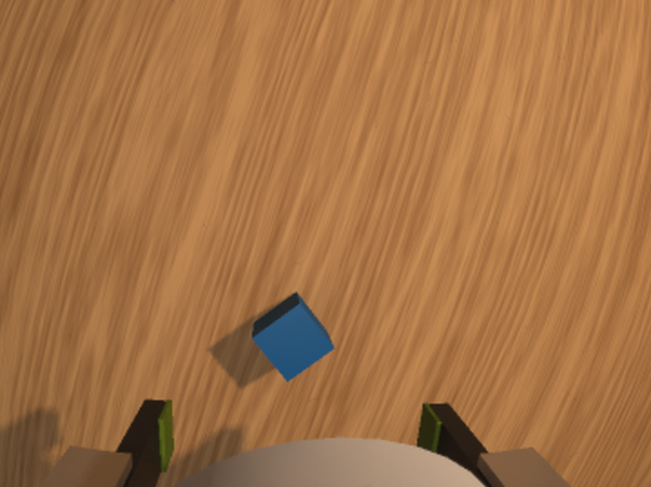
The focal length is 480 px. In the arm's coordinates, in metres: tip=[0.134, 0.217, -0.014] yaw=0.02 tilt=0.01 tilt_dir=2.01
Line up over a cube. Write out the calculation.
Cube: pixel (291, 337)
Going straight down, the gripper lands at: (290, 369)
Offset right in the picture ≈ -0.001 m
Offset up in the picture ≈ 0.016 m
Picture right, in the arm's axes = (cos(yaw), sin(yaw)) = (cos(0.02), sin(0.02)) = (1.000, 0.020)
Picture up, in the arm's axes = (-sin(yaw), cos(yaw)) = (-0.020, 1.000)
Move = offset right × picture right + offset up × picture up = -0.001 × (1.000, 0.020) + 0.016 × (-0.020, 1.000) = (-0.001, 0.016) m
Goal = tip + move = (0.134, 0.217) + (-0.001, 0.016) = (0.133, 0.233) m
Length of the move = √((-0.001)² + 0.016²) = 0.016 m
Already lined up (within 0.02 m)? 0.016 < 0.02, so yes
